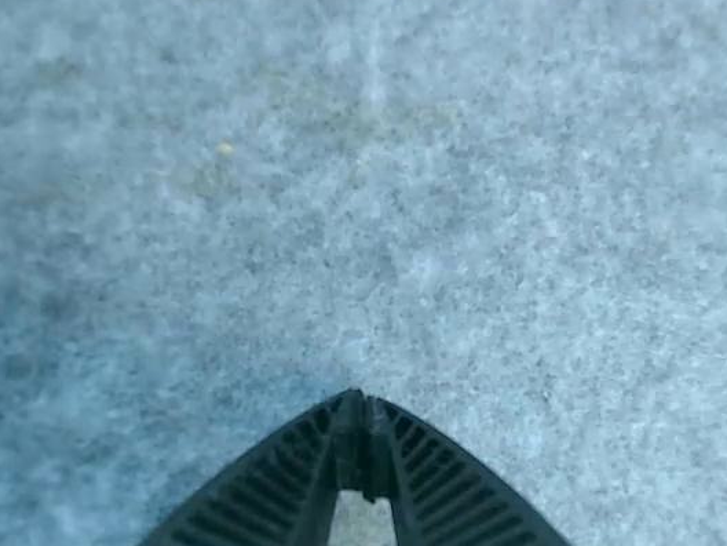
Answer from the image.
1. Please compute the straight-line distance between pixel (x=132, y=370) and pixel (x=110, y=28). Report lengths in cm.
approx. 6.8 cm
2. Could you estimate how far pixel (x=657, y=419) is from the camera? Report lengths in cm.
approx. 12.9 cm
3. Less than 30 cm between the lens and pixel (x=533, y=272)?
yes
